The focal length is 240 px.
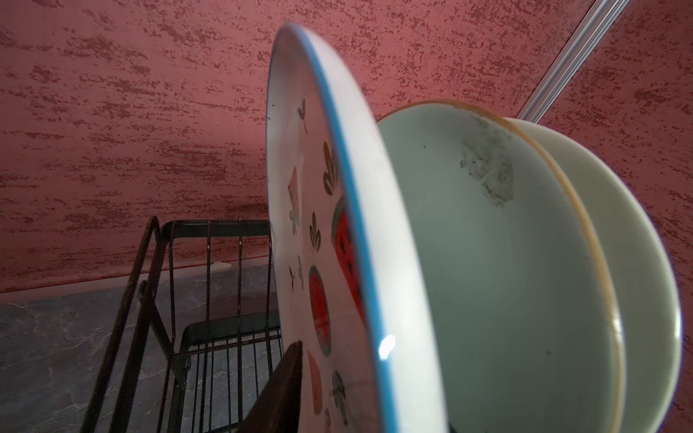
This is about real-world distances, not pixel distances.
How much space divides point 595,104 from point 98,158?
799 millimetres

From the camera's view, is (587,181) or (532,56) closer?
(587,181)

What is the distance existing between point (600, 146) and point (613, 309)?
592 mm

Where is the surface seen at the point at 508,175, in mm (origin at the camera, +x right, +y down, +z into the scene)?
(61, -14, 91)

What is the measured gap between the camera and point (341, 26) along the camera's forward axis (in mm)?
290

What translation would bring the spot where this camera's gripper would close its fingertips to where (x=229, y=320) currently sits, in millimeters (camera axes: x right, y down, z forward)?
(-151, 80, 230)

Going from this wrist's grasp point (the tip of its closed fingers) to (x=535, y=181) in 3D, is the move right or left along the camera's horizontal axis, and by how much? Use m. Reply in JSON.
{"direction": "right", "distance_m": 0.065}

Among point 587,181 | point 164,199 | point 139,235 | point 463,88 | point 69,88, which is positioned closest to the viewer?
point 587,181

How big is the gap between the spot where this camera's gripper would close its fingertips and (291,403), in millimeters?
25

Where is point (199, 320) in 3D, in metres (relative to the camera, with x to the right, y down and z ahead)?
(-0.223, 0.152, 0.375)

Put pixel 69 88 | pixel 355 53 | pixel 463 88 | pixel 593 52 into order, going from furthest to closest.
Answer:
pixel 593 52
pixel 463 88
pixel 355 53
pixel 69 88

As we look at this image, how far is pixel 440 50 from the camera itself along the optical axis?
1.190 feet

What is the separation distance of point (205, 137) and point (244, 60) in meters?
0.103

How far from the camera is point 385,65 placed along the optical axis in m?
0.343

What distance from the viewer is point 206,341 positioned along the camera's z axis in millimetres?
314

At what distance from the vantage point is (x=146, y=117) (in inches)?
10.77

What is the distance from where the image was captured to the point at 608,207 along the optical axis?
9.8 centimetres

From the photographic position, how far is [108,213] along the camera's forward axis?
329mm

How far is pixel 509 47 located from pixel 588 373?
20.12 inches

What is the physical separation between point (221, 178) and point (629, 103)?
69.6cm

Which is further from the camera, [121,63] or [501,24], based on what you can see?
[501,24]

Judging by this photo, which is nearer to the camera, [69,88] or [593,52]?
[69,88]

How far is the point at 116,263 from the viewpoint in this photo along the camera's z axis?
38.7 centimetres

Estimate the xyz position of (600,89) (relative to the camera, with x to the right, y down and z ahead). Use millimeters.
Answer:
(482, -221, 457)

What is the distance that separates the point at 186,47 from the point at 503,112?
22.53 inches

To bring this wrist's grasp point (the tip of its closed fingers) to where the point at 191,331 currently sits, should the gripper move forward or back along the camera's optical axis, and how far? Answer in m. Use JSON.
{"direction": "forward", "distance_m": 0.209}

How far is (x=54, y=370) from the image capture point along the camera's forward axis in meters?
0.292
